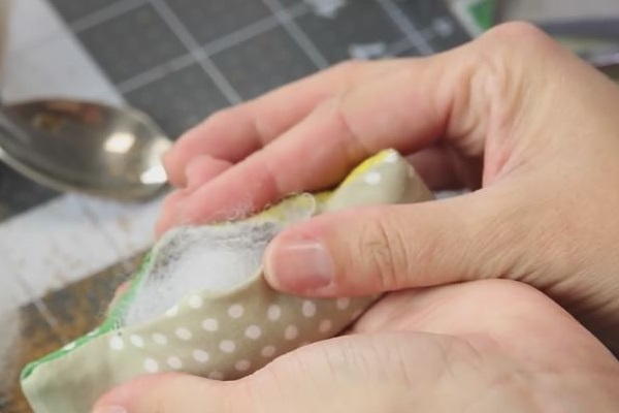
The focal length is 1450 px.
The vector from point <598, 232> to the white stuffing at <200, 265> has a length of 9.8 cm.
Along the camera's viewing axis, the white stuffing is 35.5 cm out.
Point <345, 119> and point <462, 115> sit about 3.3 cm from each other.
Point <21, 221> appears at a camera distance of 49.3 cm.
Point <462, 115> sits 39.8 cm from the camera.
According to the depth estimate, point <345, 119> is 39.3 cm from the camera.
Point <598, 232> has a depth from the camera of 35.7 cm.
